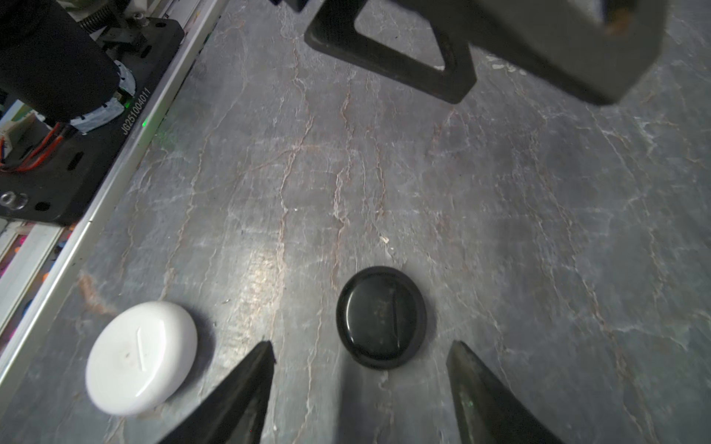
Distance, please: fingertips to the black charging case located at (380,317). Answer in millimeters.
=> 35mm, roughly.
